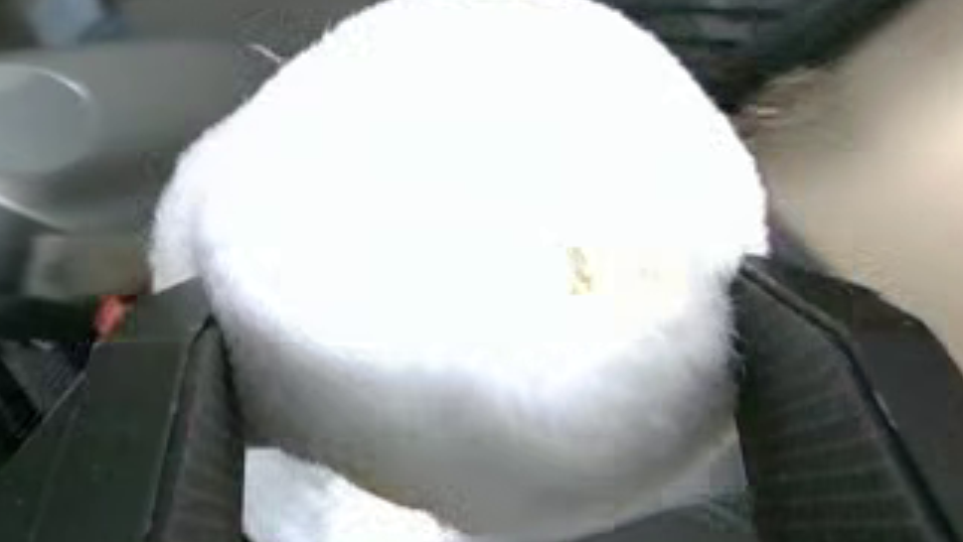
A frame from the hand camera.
How far away does the fuzzy white ball sit from the point where this was shot?
Answer: 8.9 cm
teleop here, will the fuzzy white ball fit between the pads at 7.3 cm open?
Answer: Yes
